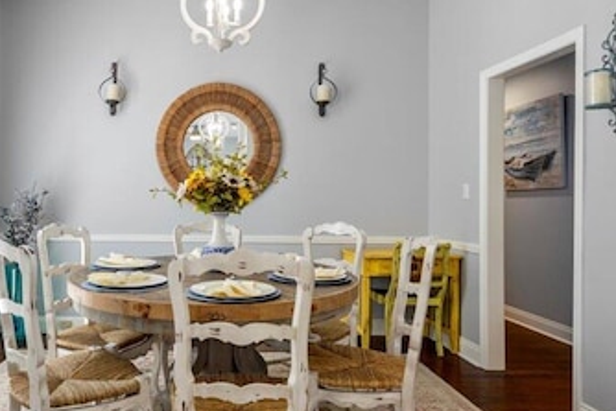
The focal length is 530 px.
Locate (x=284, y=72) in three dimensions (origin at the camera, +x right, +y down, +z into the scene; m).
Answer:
(-0.23, -1.16, 4.69)

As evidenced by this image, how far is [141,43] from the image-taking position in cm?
442

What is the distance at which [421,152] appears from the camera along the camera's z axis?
4949 millimetres

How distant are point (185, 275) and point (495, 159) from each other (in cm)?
305

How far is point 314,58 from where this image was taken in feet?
15.6

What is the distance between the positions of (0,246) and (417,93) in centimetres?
394

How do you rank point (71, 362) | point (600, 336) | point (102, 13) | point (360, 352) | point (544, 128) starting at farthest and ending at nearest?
point (544, 128) > point (102, 13) > point (600, 336) > point (360, 352) > point (71, 362)

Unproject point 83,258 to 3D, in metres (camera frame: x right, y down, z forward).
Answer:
(-1.30, 0.31, 2.90)

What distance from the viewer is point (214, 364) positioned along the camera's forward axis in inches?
92.4

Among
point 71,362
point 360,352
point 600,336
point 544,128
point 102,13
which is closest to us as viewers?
point 71,362

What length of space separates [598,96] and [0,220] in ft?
13.9

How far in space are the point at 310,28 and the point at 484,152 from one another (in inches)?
71.2

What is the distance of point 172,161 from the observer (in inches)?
175

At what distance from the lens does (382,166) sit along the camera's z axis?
4881 millimetres

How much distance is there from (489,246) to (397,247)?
621 mm

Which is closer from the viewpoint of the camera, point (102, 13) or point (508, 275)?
point (102, 13)

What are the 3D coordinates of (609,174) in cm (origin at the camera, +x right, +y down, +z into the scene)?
(143, -15, 295)

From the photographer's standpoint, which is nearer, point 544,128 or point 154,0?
point 154,0

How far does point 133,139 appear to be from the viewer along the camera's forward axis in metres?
4.41

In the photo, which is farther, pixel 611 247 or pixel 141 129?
pixel 141 129

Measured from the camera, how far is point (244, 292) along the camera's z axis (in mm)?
1863

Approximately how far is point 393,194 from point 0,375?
11.3ft

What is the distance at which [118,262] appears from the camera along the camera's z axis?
2.42 metres
